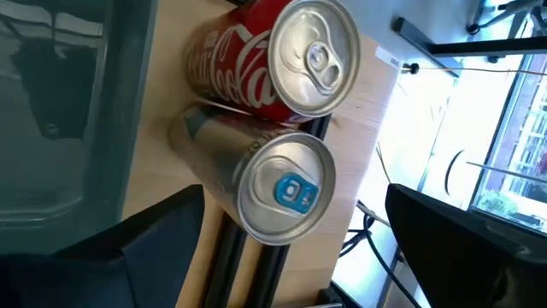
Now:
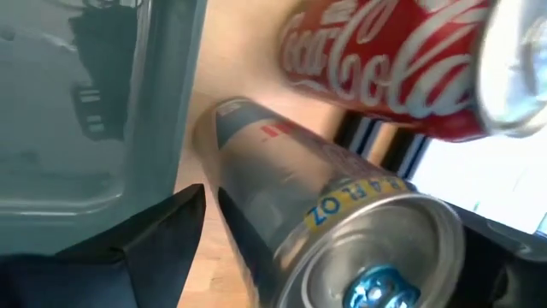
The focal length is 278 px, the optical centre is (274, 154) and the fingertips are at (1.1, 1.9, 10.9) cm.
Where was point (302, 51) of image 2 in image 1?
[196, 68]
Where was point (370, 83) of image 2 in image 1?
[230, 88]
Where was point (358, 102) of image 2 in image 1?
[231, 101]
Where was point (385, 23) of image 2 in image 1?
[228, 48]
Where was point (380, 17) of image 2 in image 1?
[226, 44]
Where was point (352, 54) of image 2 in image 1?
[218, 69]
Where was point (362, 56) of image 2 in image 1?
[222, 69]
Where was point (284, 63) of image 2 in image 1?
[190, 77]
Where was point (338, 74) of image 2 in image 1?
[216, 83]
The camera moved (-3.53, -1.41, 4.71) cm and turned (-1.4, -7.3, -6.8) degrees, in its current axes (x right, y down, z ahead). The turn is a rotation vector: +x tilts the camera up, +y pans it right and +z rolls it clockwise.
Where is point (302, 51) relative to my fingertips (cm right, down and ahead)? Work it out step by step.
In image 1: (196, 68)
Lens distortion: small
Without the rotation = (196, 68) rotated by (1.4, 7.3, 6.8) degrees = (243, 56)
Shift in x = 243 - 302 = -59 px
Pixels from centre = 243 - 274 = -31 px
Depth = (focal length * move right - pixels from centre * move ahead) / shift = (278 * (-3.53) - (-31) * 4.71) / (-59) = (-981.34 - (-146.01)) / (-59) = -835.33 / (-59) = 14.2 cm
Right of the camera = (x - centre x) * depth / focal length = (302 - 274) * 14.2 / 278 = 1.4 cm
Down from the camera = (y - centre y) * depth / focal length = (51 - 154) * 14.2 / 278 = -5.3 cm
From the fingertips = (right, down, depth) - fingertips = (1.4, -5.3, 14.2) - (1.1, 1.9, 10.9) = (0.3, -7.2, 3.3) cm
Between the fingers? no
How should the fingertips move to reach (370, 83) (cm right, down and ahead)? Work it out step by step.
In image 1: (230, 88)
Lens distortion: small
Without the rotation = (230, 88) rotated by (1.4, 7.3, 6.8) degrees = (274, 79)
Shift in x = 274 - 370 = -96 px
Pixels from centre = 274 - 274 = 0 px
Depth = (focal length * move right - pixels from centre * move ahead) / shift = (278 * (-3.53) - 0 * 4.71) / (-96) = (-981.34 - 0) / (-96) = -981.34 / (-96) = 10.2 cm
Right of the camera = (x - centre x) * depth / focal length = (370 - 274) * 10.2 / 278 = 3.5 cm
Down from the camera = (y - centre y) * depth / focal length = (83 - 154) * 10.2 / 278 = -2.6 cm
From the fingertips = (right, down, depth) - fingertips = (3.5, -2.6, 10.2) - (1.1, 1.9, 10.9) = (2.4, -4.5, -0.7) cm
Between the fingers? no
